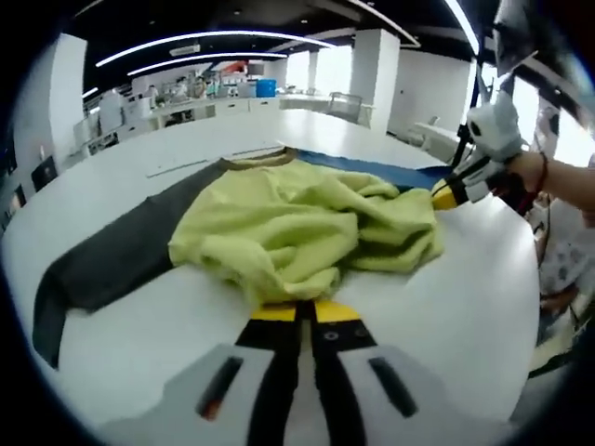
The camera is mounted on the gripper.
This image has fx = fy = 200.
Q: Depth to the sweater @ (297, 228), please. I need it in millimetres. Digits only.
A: 140
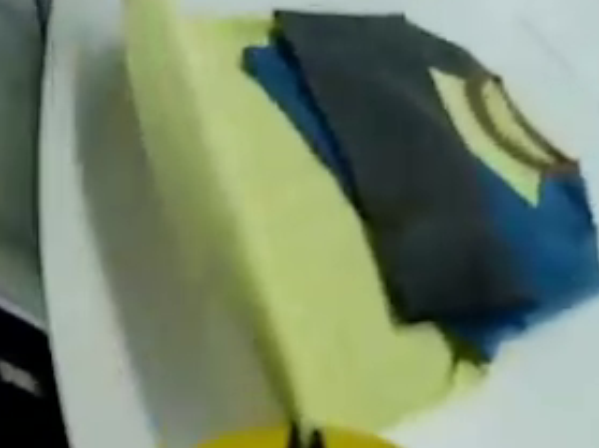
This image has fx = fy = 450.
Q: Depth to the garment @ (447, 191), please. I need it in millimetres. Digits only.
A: 294
